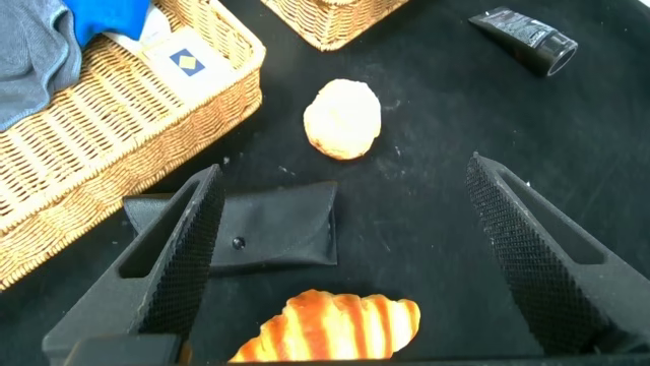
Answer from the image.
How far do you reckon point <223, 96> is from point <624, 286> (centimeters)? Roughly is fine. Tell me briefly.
The distance is about 28cm.
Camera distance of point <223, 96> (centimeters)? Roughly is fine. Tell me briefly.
It's 29cm away.
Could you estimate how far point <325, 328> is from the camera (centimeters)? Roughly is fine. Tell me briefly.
Depth: 23cm.
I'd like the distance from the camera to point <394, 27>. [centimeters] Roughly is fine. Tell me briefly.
Roughly 43cm from the viewpoint.
